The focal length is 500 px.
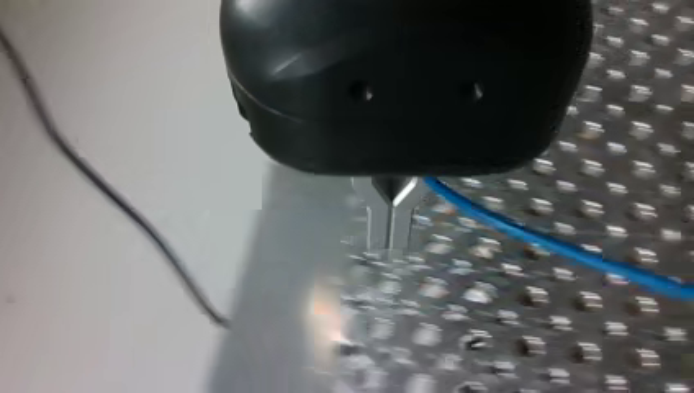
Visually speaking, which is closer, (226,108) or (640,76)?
(640,76)

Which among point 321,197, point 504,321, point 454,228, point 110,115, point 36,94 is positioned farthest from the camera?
point 36,94

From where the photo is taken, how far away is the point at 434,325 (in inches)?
8.26

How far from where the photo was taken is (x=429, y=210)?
9.12 inches

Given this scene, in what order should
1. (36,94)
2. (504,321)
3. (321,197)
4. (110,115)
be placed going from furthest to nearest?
(36,94) → (110,115) → (321,197) → (504,321)

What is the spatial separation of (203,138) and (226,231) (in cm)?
6.3

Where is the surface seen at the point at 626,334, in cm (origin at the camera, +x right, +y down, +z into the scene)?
(10.5, 4.7, 19.2)

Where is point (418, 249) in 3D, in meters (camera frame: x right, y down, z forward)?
(0.030, 0.017, 0.225)

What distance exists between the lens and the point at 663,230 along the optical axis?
20.4cm

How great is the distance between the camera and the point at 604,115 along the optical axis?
0.755 ft

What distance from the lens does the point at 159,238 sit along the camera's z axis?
262 millimetres

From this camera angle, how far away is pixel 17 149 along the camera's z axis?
31.5cm

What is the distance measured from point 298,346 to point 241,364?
0.090 ft

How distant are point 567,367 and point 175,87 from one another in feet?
0.853

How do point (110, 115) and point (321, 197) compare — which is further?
point (110, 115)

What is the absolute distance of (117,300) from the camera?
0.253 metres

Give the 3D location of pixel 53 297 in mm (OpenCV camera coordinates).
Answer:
(-158, 45, 263)

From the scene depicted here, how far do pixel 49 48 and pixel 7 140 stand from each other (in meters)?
0.075

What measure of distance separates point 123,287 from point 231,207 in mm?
68

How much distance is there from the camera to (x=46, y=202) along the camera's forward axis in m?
0.292

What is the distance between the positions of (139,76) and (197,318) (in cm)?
16.9

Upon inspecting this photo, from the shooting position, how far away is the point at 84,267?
26.6 cm

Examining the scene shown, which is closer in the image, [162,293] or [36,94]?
[162,293]
